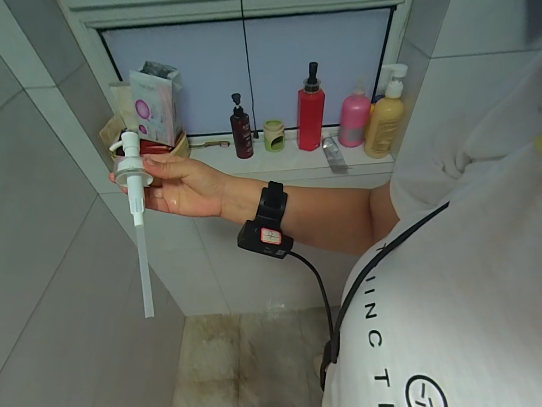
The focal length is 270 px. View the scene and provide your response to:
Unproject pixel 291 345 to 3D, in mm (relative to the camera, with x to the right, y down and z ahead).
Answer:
(96, 668, 1286)

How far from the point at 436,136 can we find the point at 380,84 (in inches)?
7.39

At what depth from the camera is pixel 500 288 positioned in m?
0.15

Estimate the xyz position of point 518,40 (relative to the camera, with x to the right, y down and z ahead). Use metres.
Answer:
(0.480, -0.315, 0.530)

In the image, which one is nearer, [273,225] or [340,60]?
[273,225]

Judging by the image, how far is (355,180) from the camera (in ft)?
2.56

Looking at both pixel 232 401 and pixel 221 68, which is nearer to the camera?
pixel 221 68

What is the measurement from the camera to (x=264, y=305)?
53.89 inches

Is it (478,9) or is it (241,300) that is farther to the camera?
(241,300)

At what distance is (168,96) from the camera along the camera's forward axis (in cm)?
64.3

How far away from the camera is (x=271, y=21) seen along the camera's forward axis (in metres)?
0.65

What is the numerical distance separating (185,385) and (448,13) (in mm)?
1514

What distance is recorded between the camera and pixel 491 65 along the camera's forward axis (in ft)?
1.84

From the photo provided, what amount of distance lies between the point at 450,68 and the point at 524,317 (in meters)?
0.60

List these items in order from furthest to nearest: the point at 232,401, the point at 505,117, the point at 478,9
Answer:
1. the point at 232,401
2. the point at 478,9
3. the point at 505,117

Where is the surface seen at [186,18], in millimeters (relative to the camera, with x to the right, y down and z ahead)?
(-204, -448, 665)

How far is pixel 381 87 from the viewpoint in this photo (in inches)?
27.61

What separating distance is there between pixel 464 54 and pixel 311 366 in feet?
4.04

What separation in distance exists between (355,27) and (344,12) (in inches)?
2.96

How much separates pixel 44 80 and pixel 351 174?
0.74 m

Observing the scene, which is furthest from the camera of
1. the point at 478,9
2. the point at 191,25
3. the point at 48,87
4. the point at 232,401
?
the point at 232,401

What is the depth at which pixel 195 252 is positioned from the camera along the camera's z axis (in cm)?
99.5

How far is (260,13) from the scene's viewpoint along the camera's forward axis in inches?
24.97
